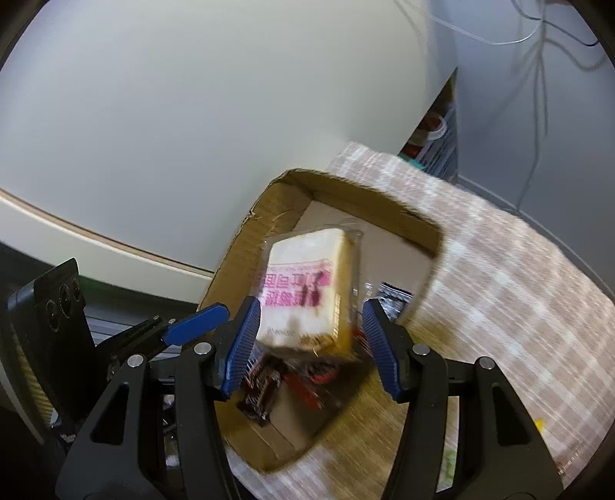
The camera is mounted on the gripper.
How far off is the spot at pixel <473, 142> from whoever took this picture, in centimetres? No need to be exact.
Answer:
54
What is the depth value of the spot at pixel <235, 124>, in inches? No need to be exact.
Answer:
7
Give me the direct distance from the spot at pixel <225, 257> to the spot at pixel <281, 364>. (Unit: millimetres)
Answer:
119
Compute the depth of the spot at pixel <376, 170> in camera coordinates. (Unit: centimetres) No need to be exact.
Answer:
23
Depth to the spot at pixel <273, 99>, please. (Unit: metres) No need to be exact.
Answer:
0.19
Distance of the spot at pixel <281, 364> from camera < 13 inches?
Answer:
yes
